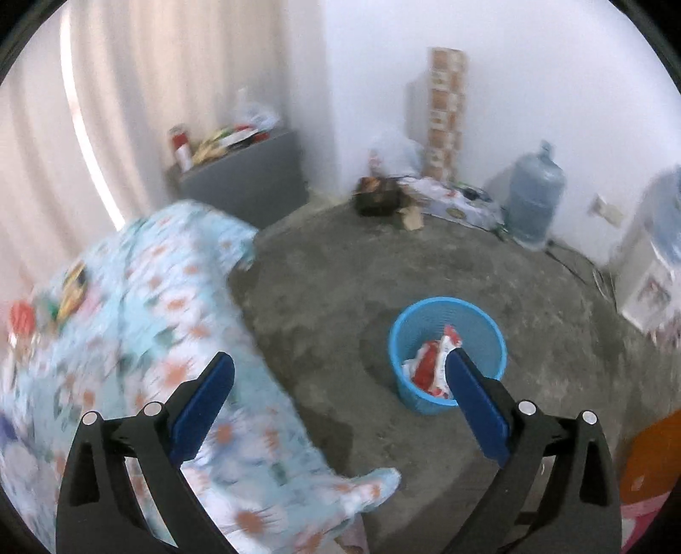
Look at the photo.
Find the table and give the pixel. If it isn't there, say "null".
(128,341)

